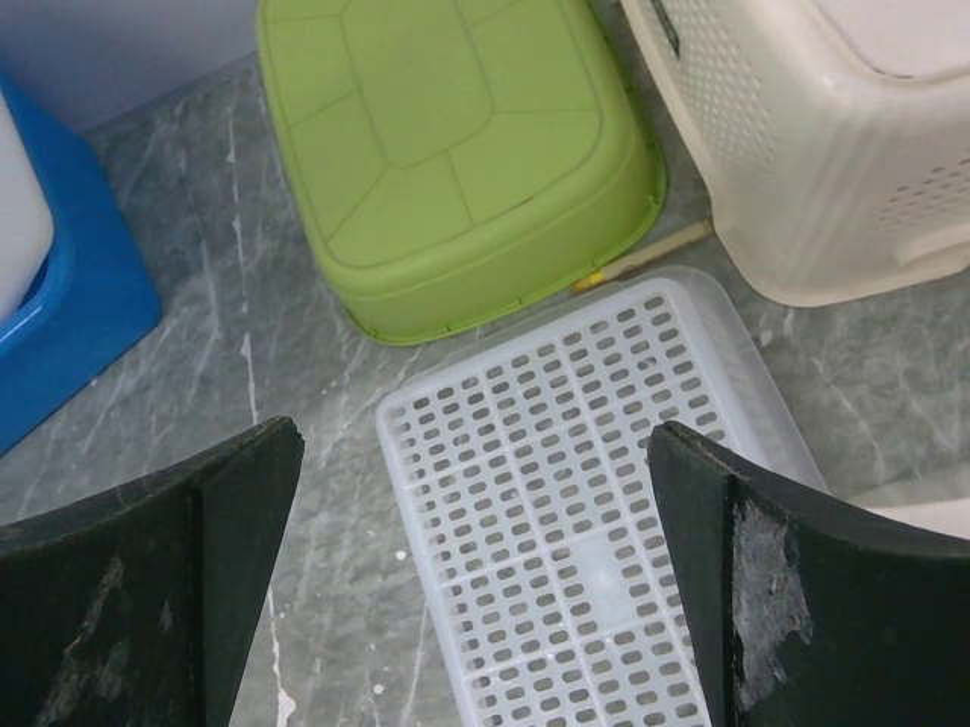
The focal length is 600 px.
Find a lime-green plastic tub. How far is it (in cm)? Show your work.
Location: (473, 159)
Edges: (293, 188), (620, 79)
Size in the image = √((620 - 293)² + (188 - 79)²) = 345 px
Actual size ≈ 24.1 cm
Distance = focal length · actual size / size in the image = 600 · 24.1 / 345 = 41.9 cm
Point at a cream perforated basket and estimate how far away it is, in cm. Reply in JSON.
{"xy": [820, 112], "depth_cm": 23.3}
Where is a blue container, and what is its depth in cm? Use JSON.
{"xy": [88, 306], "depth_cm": 47.3}
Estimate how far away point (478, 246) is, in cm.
38.4
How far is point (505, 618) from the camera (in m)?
0.312
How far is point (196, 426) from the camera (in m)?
0.520
